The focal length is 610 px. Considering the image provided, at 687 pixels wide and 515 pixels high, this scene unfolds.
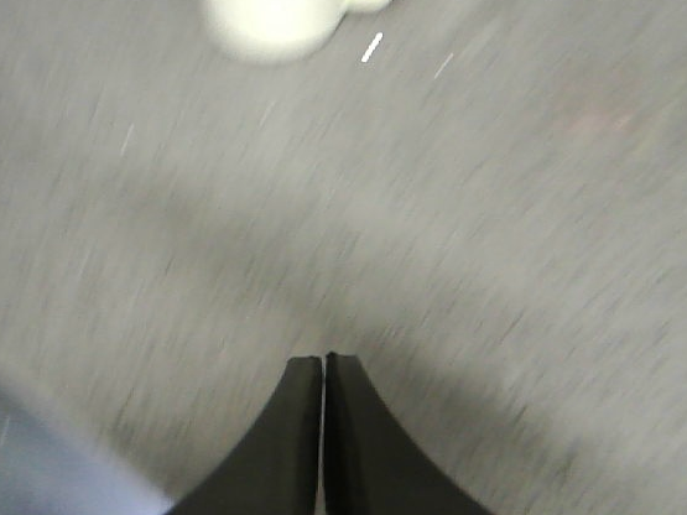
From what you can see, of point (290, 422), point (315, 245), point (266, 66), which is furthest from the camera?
point (266, 66)

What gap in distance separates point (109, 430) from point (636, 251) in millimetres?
229

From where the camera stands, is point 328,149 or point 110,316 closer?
point 110,316

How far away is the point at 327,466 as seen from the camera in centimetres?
10.1

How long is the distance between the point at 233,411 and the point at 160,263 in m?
0.075

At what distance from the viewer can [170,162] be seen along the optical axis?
28.9 cm

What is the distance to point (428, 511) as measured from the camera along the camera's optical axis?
6.6 centimetres

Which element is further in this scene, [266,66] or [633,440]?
[266,66]

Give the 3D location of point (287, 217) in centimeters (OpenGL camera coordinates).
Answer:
(-2.5, 1.8, -27.6)

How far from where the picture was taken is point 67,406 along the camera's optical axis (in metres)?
0.225

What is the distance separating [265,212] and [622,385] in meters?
0.162

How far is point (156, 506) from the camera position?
0.213 metres

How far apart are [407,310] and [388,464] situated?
17.7cm

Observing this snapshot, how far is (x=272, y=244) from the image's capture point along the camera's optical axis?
0.267 m

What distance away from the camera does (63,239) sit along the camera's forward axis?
0.868 feet

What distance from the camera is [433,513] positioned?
6.6cm

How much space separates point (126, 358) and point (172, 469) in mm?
48

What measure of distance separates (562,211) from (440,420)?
0.385 ft

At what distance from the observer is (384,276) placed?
0.856ft

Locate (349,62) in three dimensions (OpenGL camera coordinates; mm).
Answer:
(3, 104, -327)

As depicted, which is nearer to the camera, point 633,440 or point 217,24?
point 633,440

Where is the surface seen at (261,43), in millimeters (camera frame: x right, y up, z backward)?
(-42, 109, -310)

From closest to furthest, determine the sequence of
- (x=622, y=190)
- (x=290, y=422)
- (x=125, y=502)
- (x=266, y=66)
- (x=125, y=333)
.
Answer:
(x=290, y=422) < (x=125, y=502) < (x=125, y=333) < (x=622, y=190) < (x=266, y=66)
